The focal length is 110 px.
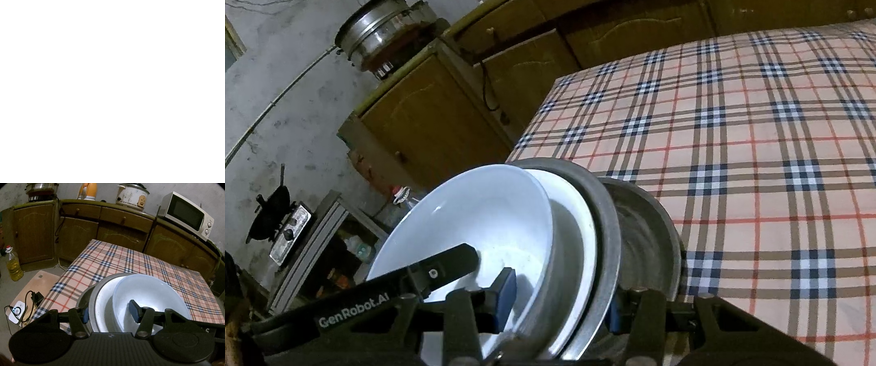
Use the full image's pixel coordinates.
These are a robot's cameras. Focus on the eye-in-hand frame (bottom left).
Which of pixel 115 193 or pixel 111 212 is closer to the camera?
pixel 111 212

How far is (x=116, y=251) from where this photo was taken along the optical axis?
57.0cm

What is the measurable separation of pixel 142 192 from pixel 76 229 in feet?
2.01

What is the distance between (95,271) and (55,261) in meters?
0.78

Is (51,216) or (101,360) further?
(51,216)

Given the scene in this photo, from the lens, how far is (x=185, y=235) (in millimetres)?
569

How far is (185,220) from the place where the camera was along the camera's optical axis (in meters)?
0.56

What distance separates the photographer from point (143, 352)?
4.4 centimetres

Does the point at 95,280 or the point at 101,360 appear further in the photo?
the point at 95,280

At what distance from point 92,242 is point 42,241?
1.782 ft

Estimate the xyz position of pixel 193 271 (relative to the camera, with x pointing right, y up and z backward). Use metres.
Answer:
(0.705, 0.065, -0.699)

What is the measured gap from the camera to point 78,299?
0.25 metres

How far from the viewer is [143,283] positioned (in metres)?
0.17

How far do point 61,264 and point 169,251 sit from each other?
1.02 m

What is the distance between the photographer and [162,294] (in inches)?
6.62

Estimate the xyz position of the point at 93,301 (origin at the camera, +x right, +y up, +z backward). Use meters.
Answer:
(-0.024, -0.028, -0.129)

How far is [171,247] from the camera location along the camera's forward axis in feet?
2.17
